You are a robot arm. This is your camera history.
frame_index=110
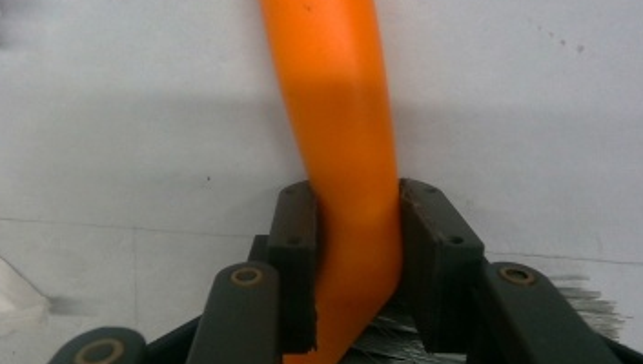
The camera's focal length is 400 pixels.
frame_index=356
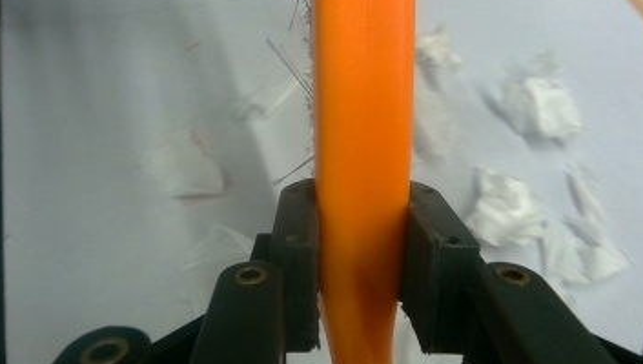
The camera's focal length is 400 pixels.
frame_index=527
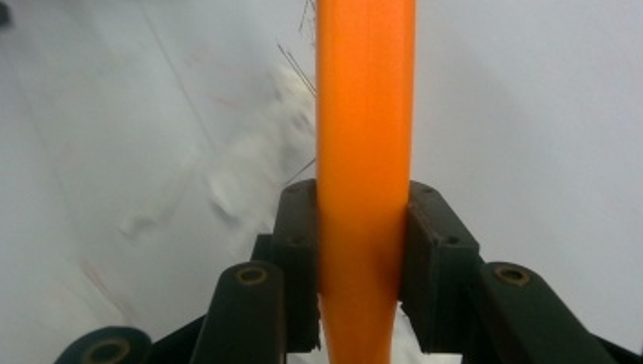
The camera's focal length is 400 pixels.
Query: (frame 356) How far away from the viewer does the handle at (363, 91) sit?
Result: It's 0.086 metres away.
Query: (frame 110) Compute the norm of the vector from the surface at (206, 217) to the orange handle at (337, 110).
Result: About 0.052 metres apart.
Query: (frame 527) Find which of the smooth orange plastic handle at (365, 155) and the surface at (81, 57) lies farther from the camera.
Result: My answer is the surface at (81, 57).
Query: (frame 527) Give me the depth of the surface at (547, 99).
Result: Its depth is about 0.246 metres.
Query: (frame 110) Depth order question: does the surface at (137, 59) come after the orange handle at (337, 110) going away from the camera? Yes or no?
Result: yes
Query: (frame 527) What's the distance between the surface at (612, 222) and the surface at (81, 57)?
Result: 0.344 metres or so.
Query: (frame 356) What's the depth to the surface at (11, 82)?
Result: Estimated at 0.243 metres.
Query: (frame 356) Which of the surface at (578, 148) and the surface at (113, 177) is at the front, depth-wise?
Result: Pretty sure it's the surface at (113, 177).
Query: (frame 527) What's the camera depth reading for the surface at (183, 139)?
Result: Somewhere near 0.244 metres.
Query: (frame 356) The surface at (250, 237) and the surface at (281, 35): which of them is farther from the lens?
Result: The surface at (281, 35) lies farther out.
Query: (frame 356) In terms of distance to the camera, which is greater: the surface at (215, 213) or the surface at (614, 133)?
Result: The surface at (614, 133) is further.
